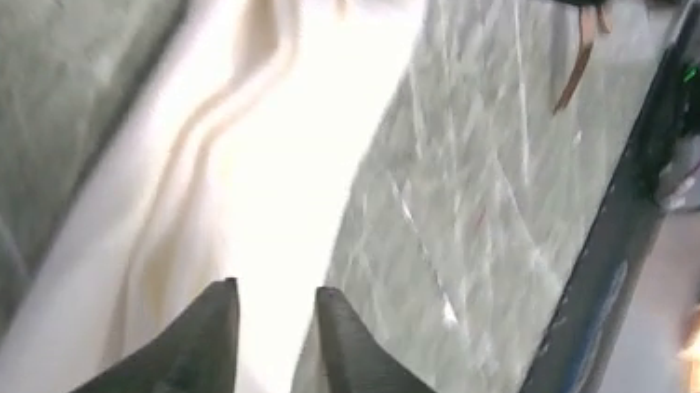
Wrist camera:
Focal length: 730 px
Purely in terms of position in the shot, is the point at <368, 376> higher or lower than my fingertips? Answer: In the shot, the point at <368, 376> appears lower than the fingertips.
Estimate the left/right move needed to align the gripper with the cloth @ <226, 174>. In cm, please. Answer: Probably 1.6 centimeters to the left.
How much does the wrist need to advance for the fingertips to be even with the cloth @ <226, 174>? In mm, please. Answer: 54 millimeters ahead.
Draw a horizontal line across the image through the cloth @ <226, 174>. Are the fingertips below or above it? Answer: The fingertips appear below the cloth @ <226, 174> in the image.
